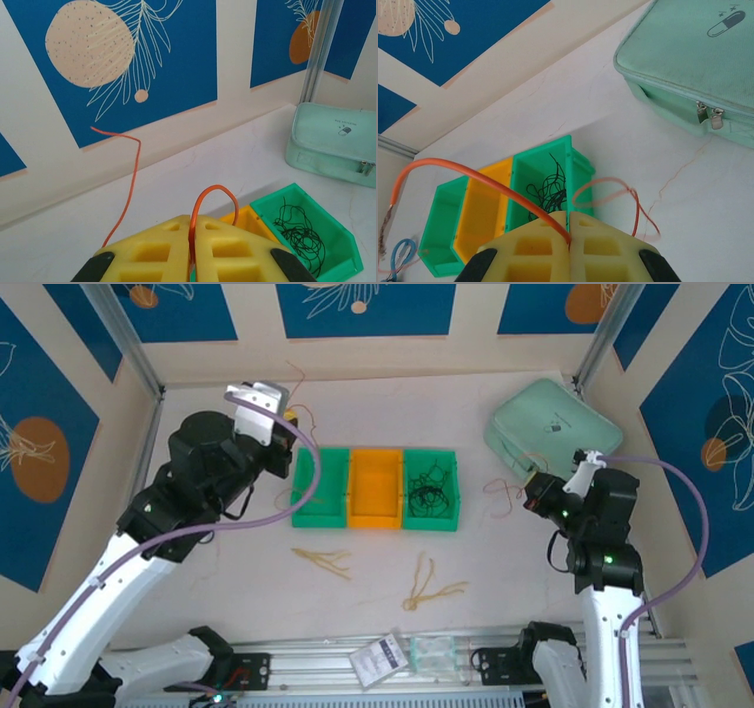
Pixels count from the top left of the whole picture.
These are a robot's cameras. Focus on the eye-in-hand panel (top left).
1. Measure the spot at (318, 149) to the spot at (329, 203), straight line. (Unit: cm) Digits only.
13.0
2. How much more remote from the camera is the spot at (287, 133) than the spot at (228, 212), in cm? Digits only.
20.5
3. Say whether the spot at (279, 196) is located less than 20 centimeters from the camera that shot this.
nope
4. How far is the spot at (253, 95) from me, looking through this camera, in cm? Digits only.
78.0
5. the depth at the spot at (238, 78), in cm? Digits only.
70.6
